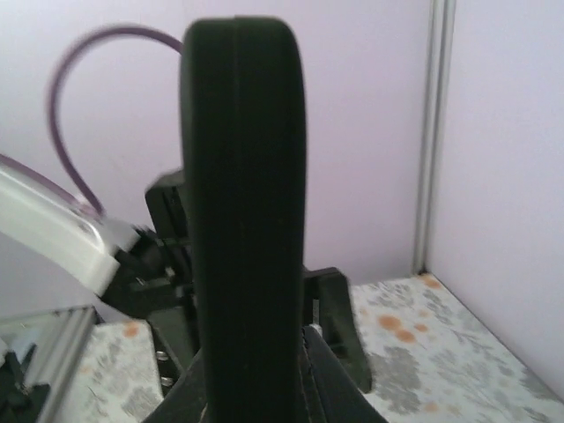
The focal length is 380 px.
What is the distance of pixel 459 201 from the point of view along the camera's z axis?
71.7 cm

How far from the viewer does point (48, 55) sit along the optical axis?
58.8 centimetres

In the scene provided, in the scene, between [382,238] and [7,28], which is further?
[382,238]

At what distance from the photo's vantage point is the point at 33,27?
0.569 m

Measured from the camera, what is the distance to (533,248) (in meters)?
0.558

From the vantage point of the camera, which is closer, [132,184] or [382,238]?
[132,184]

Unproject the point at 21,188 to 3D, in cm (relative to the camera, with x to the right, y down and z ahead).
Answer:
(-23.2, -2.1, 31.9)

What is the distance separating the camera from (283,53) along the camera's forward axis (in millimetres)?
45

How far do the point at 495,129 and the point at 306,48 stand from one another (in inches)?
13.13

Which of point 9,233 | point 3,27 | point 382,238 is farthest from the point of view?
point 382,238

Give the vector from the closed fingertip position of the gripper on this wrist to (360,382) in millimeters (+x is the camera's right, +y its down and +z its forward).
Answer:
(49, 63, 123)

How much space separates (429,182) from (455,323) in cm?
27.8

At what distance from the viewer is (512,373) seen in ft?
1.904

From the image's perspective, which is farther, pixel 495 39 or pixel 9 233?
pixel 495 39

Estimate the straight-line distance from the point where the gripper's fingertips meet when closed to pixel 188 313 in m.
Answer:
0.158

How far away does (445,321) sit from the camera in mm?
691

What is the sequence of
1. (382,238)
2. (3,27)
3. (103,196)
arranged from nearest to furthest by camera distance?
(3,27), (103,196), (382,238)

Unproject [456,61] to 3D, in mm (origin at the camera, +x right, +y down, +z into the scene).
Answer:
(300, -260, 675)

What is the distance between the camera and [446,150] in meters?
0.738

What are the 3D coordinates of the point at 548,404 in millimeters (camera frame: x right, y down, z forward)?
(360, 261, 531)

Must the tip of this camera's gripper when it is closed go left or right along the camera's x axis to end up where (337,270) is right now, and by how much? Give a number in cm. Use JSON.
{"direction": "right", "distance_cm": 4.3}

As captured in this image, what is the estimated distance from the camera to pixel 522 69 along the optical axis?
0.539 meters

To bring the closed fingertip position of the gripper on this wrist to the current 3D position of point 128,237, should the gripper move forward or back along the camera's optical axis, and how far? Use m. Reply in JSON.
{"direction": "forward", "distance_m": 0.254}

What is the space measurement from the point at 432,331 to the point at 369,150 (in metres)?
0.352

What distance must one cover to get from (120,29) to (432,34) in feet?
1.756

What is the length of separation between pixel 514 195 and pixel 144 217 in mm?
631

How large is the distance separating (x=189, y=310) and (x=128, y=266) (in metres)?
0.116
